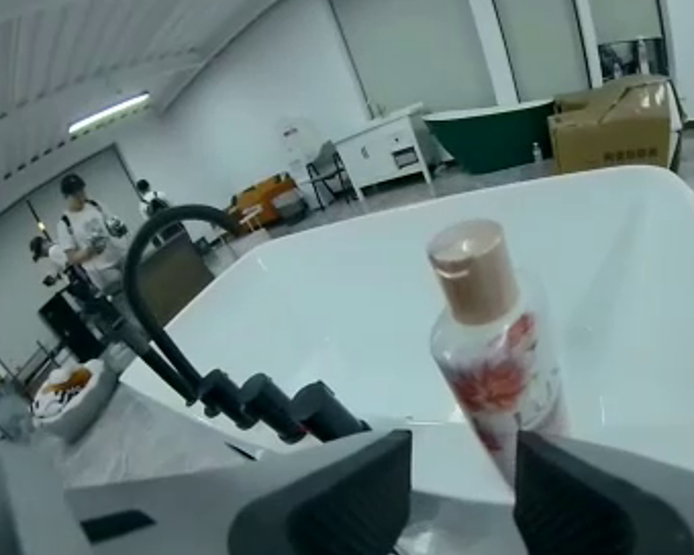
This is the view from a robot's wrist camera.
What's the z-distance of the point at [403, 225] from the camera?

About 37.8 inches from the camera.

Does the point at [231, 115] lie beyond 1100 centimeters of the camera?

No

